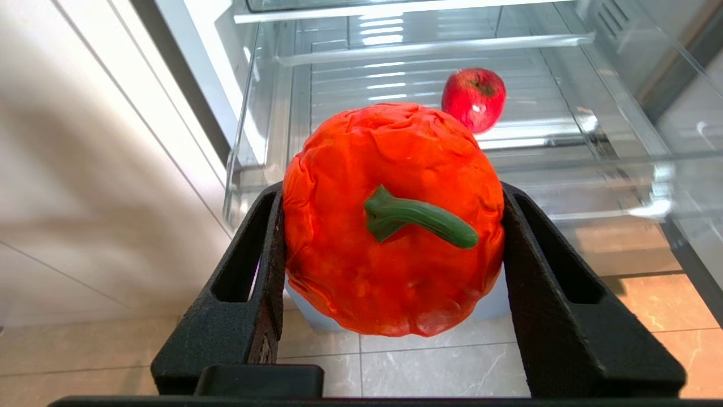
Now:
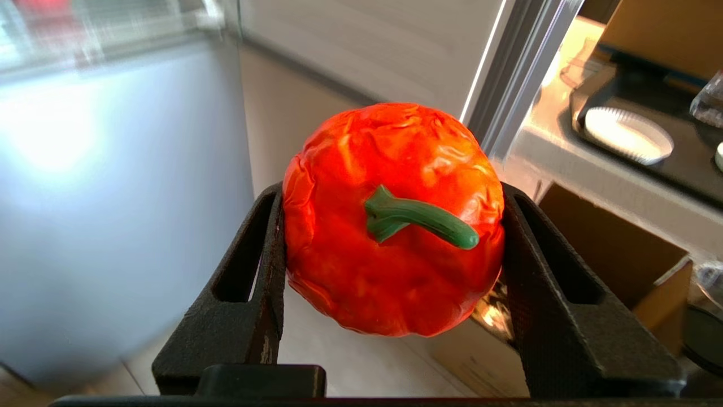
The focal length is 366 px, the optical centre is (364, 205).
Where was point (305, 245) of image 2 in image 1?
moved
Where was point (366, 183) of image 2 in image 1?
moved
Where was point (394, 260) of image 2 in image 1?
moved
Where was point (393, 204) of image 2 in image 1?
moved
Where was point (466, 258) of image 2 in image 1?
on the gripper
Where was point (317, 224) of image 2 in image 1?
moved
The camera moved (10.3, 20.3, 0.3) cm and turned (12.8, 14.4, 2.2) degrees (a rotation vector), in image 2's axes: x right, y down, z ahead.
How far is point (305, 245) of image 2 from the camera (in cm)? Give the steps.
Same point in image 1: it moved, so can't triangulate
Depth by eye ≈ 9.9 cm
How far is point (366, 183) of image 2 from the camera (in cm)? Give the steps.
Same point in image 1: it moved, so can't triangulate
Depth by eye ≈ 9.5 cm
